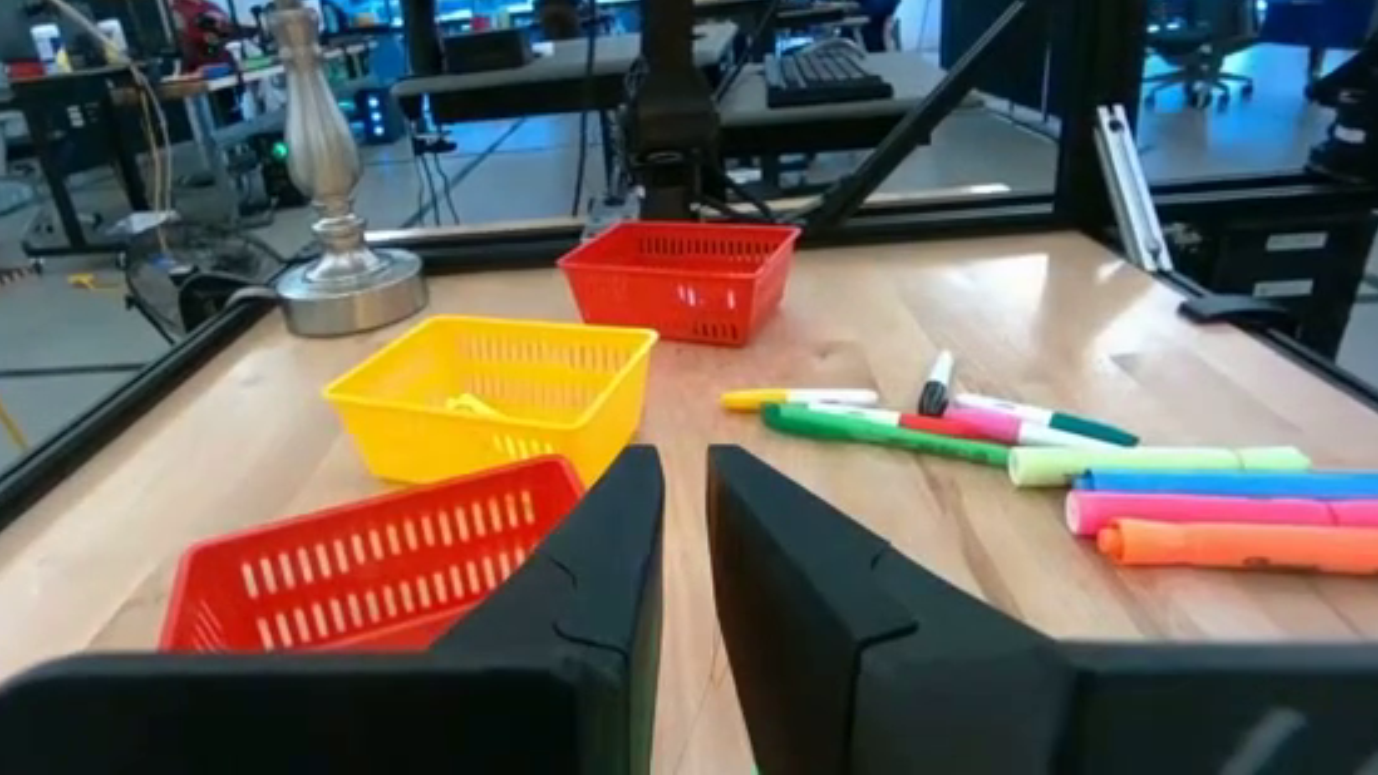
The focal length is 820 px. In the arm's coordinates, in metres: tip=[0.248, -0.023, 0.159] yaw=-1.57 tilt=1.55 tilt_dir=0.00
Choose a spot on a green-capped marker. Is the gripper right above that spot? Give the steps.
Green-capped marker: pixel (786, 420)
Where the gripper would land: below the image
Error right in the image ≈ 0.081 m
Error up in the image ≈ 0.314 m
Image right, in the arm's axes = (cos(yaw), sin(yaw)) = (cos(-1.57), sin(-1.57)) = (0.001, -1.000)
Image up, in the arm's axes = (-sin(yaw), cos(yaw)) = (1.000, 0.001)
Move = error right × image right + error up × image up = 0.081 × (0.001, -1.000) + 0.314 × (1.000, 0.001) = (0.314, -0.081) m
New position = tip + move = (0.248, -0.023) + (0.314, -0.081) = (0.562, -0.104) m
Distance to move = √(0.314² + (-0.081)²) = 0.324 m
Lined up (within 0.02 m)? 0.324 ≥ 0.02, so no
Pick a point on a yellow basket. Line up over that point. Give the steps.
Yellow basket: pixel (453, 422)
Where the gripper would land: below the image
Error right in the image ≈ -0.094 m
Error up in the image ≈ 0.263 m
Image right, in the arm's axes = (cos(yaw), sin(yaw)) = (cos(-1.57), sin(-1.57)) = (0.001, -1.000)
Image up, in the arm's axes = (-sin(yaw), cos(yaw)) = (1.000, 0.001)
Move = error right × image right + error up × image up = -0.094 × (0.001, -1.000) + 0.263 × (1.000, 0.001) = (0.263, 0.094) m
New position = tip + move = (0.248, -0.023) + (0.263, 0.094) = (0.511, 0.071) m
Distance to move = √(0.263² + 0.094²) = 0.279 m
Already lined up (within 0.02 m)? 0.279 ≥ 0.02, so no
